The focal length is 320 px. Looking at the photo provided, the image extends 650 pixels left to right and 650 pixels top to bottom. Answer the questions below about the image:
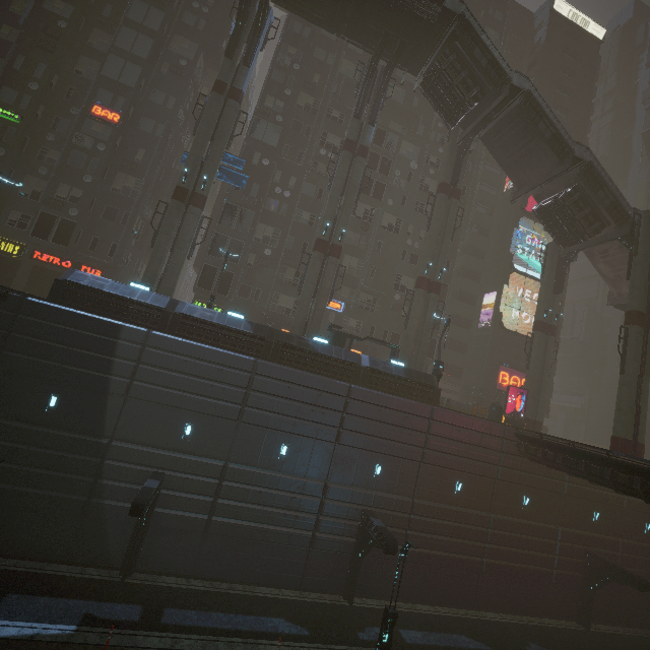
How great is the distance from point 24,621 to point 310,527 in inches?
490

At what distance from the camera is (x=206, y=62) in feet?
111

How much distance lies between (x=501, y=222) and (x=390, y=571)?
38250 millimetres

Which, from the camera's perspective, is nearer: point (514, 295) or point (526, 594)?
point (526, 594)

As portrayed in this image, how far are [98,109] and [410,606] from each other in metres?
43.2

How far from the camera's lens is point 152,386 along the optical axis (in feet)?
57.4

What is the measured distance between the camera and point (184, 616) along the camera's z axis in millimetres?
14648

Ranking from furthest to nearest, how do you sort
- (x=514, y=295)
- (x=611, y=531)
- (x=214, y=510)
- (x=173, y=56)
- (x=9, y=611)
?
(x=514, y=295), (x=173, y=56), (x=611, y=531), (x=214, y=510), (x=9, y=611)

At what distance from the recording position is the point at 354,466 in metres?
20.1

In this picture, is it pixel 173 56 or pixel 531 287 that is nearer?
pixel 173 56

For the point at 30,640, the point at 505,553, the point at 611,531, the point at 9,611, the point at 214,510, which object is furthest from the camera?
the point at 611,531

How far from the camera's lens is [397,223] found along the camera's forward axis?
1385 inches

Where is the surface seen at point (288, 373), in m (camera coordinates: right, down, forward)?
(-2.15, 2.88, 19.39)

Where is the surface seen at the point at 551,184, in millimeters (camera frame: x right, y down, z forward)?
(19360, -11997, 27719)

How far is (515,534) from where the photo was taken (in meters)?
22.5

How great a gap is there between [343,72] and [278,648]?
46456mm

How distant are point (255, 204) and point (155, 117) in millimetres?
12134

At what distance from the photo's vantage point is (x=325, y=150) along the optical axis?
33.6 metres

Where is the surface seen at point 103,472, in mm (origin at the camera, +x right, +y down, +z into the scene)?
(-11266, 7502, 16500)

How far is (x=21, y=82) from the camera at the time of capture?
25.9 m

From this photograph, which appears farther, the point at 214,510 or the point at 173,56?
the point at 173,56

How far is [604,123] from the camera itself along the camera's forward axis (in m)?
63.2

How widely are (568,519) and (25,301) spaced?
37151 mm
